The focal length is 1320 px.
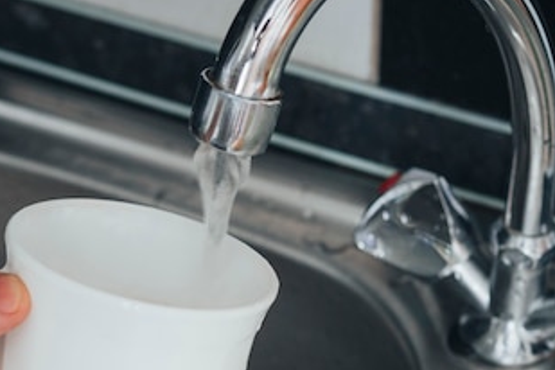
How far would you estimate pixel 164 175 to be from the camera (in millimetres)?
829

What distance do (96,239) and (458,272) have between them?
0.78 ft

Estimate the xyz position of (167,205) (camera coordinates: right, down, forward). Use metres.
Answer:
(-0.07, 0.01, 0.80)

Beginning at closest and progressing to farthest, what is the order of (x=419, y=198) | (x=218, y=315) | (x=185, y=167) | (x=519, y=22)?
1. (x=218, y=315)
2. (x=519, y=22)
3. (x=419, y=198)
4. (x=185, y=167)

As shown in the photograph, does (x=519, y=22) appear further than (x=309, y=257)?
No

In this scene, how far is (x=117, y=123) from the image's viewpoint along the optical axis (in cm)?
86

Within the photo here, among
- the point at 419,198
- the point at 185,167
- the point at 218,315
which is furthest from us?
the point at 185,167

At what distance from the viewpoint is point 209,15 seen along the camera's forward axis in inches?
32.5

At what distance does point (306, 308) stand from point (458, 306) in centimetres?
9

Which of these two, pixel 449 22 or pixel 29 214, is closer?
pixel 29 214

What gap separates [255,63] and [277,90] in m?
0.02

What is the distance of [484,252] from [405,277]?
0.23 feet

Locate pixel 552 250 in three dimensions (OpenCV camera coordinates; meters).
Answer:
(0.13, 0.03, 0.65)

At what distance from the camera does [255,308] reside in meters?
0.46

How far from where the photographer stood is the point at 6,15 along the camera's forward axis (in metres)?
0.90

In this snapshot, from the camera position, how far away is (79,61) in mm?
890

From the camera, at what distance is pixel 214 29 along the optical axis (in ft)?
2.72

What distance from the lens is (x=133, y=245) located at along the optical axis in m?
0.51

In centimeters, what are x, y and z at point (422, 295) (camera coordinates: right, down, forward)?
(8, 6, 74)

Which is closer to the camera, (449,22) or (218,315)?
(218,315)

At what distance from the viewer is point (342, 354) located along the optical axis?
76cm

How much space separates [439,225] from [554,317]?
77 mm

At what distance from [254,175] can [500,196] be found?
0.49ft
